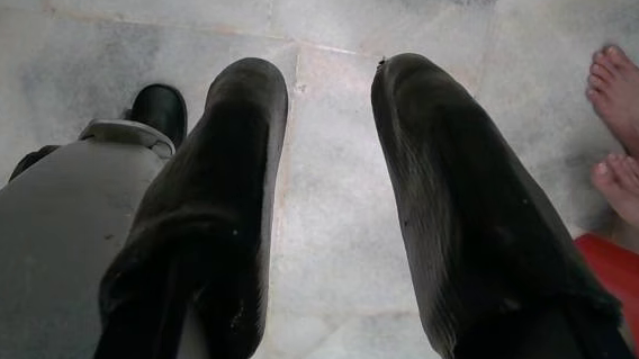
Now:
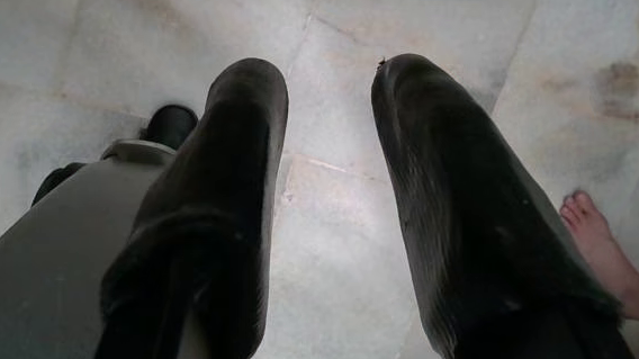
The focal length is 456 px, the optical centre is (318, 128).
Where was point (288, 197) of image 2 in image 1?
[300, 88]
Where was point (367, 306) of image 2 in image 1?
hidden
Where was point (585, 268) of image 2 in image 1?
on the gripper
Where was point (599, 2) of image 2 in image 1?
out of view
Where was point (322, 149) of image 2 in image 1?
[327, 33]
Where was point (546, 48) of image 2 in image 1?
out of view
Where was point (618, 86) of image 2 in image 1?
out of view
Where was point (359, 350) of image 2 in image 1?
[398, 240]
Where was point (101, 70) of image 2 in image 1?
out of view
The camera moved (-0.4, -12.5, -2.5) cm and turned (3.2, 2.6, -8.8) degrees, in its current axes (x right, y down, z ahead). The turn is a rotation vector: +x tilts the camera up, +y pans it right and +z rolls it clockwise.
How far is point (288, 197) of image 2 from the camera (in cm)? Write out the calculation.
In image 1: (300, 88)
Lens distortion: small
Without the rotation = (300, 88) rotated by (-3.2, -2.6, 8.8) degrees = (284, 110)
Parallax in y = 110 − 197 = -87 px
Pixels from centre = 110 − 128 = -18 px
Depth = (focal length × move down − pixels from centre × move ahead) / parallax = (456 × (-12.5) − (-18) × (-2.5)) / (-87) = (-5700 − 45) / (-87) = -5745 / (-87) = 66.0 cm
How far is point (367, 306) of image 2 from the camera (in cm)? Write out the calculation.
In image 1: hidden, so can't triangulate
Depth ≈ 69.9 cm
